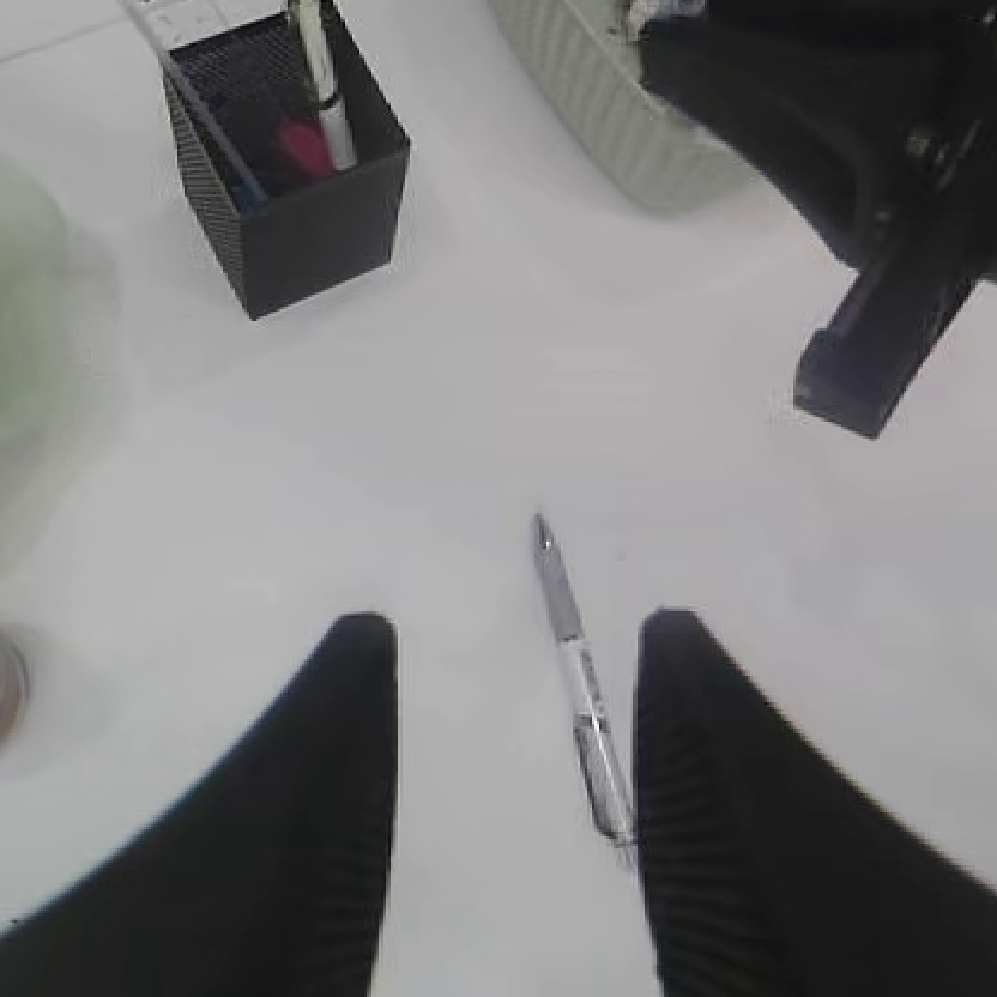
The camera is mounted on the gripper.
Say the pen holder at [286, 248] is blown leftward. Does it drift toward the edge or the middle of the image?
Answer: The edge.
In which direction, left or right, would the pen holder at [286, 248] travel across the frame if it were taken away from the middle?
Answer: Left.
